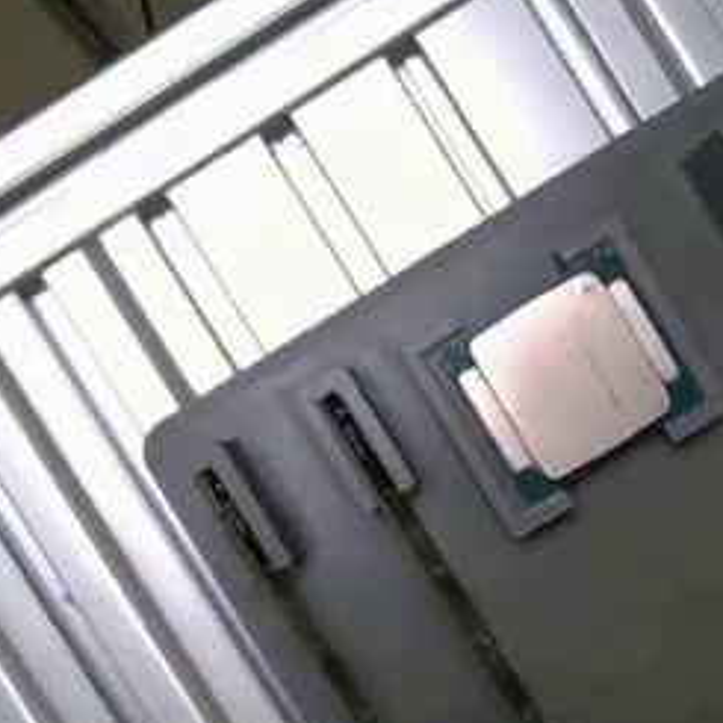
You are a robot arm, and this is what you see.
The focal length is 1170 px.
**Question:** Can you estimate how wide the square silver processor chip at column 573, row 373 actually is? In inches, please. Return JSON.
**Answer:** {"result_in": 1.9}

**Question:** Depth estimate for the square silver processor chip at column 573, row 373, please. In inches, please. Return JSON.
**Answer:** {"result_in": 11.5}

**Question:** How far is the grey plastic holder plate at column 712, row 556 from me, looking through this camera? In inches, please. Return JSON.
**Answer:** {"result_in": 12.0}

